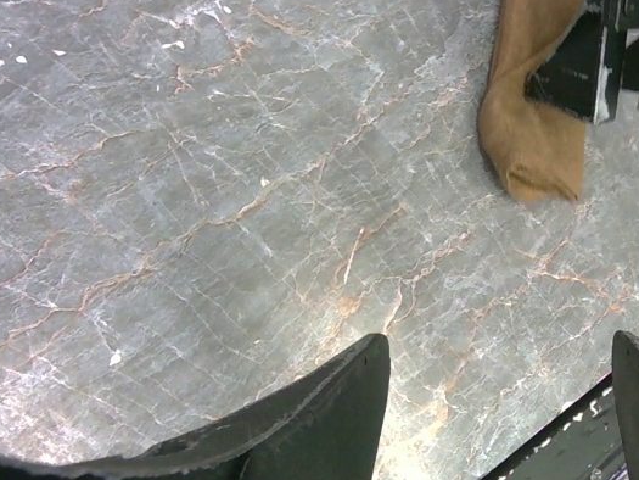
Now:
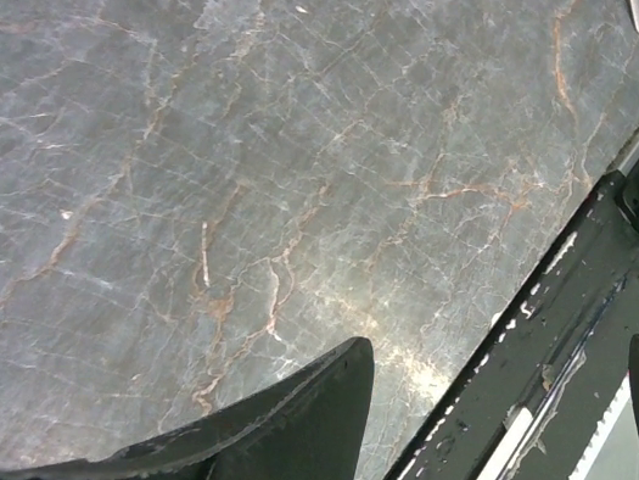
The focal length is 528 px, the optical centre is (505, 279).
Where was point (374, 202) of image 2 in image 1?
[499, 262]
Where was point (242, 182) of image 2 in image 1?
[404, 205]
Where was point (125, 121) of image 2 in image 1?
[337, 124]
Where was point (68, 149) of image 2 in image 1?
[288, 131]
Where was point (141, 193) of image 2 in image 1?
[325, 185]
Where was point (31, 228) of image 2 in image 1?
[234, 183]
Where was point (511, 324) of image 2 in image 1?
[578, 417]
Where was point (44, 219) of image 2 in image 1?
[246, 180]
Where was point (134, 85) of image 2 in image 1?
[354, 100]
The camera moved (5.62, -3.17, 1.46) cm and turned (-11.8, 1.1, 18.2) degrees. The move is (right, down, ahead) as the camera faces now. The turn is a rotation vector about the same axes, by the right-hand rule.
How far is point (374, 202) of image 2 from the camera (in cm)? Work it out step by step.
Same point in image 1: (499, 262)
Lens distortion: small
With the camera's turn undone = (499, 262) rotated by (11.8, -1.1, -18.2) degrees = (466, 157)
Disparity in x = 466 - 374 = 92 px
Pixels from centre = 466 - 505 = -39 px
Depth = (focal length × move right - pixels from centre × move ahead) / disparity = (528 × 5.62 - (-39) × 1.46) / 92 = (2967.36 - (-56.94)) / 92 = 3024.3 / 92 = 32.9 cm
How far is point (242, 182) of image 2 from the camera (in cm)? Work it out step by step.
Same point in image 1: (404, 205)
Lens distortion: small
With the camera's turn undone = (404, 205) rotated by (11.8, -1.1, -18.2) degrees = (352, 130)
Disparity in x = 352 - 242 = 110 px
Pixels from centre = 352 - 505 = -153 px
Depth = (focal length × move right - pixels from centre × move ahead) / disparity = (528 × 5.62 - (-153) × 1.46) / 110 = (2967.36 - (-223.38)) / 110 = 3190.74 / 110 = 29.0 cm
